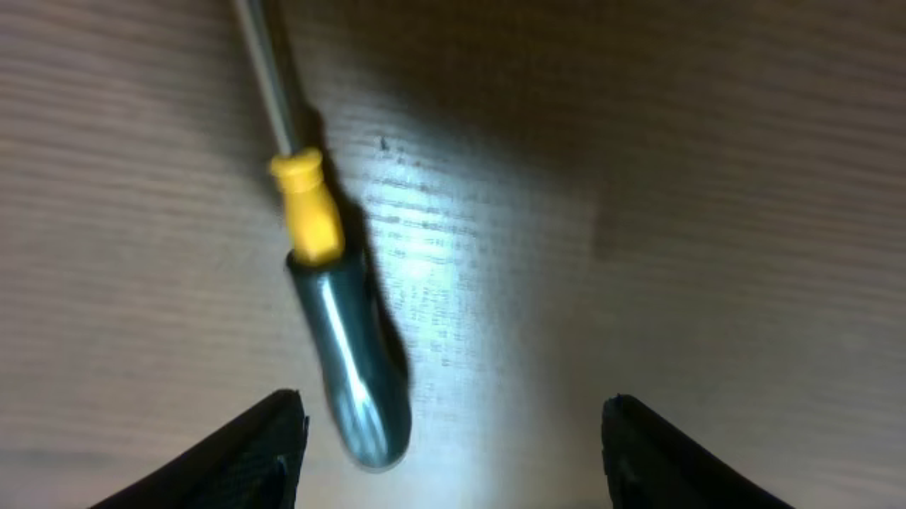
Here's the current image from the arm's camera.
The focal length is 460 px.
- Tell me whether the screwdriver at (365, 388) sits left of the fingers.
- yes
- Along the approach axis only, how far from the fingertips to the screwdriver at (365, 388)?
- It's 2.6 centimetres.
